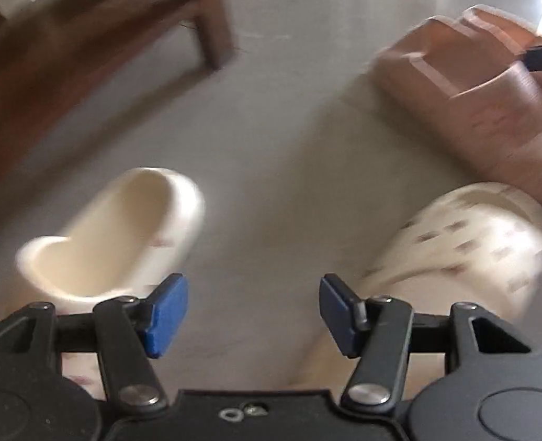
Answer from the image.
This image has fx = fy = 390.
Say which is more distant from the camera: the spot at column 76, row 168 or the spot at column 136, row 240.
The spot at column 76, row 168

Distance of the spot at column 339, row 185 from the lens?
0.332 metres

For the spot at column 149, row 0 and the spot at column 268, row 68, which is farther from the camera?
The spot at column 268, row 68

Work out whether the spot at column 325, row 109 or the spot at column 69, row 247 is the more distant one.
The spot at column 325, row 109

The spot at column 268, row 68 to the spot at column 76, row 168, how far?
0.238 metres

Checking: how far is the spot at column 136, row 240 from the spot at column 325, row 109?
0.219 metres

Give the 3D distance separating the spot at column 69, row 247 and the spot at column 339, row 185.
0.230 metres

